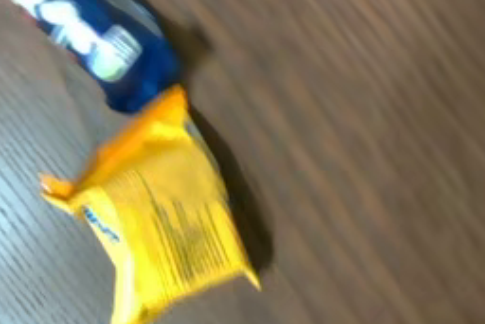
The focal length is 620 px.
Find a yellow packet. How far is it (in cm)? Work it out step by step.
Location: (146, 196)
Opposite edges: (113, 140), (180, 299)
Size in pixels = sqrt((180 - 113)**2 + (299 - 140)**2) = 173 px
Actual size ~ 6.1 cm
Distance from the camera = focal length * actual size / size in pixels = 620 * 6.1 / 173 = 21.9 cm
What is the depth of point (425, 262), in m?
0.236
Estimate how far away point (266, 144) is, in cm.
23.9
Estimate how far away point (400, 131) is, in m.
0.234
